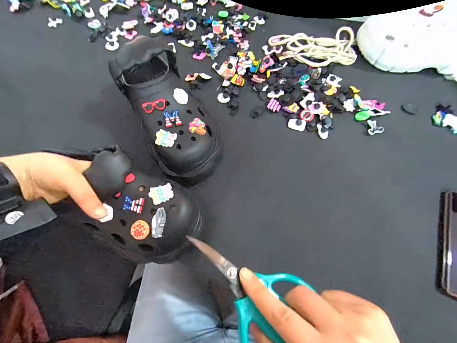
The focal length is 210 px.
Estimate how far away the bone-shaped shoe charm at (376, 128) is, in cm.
39.2
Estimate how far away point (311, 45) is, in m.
0.449
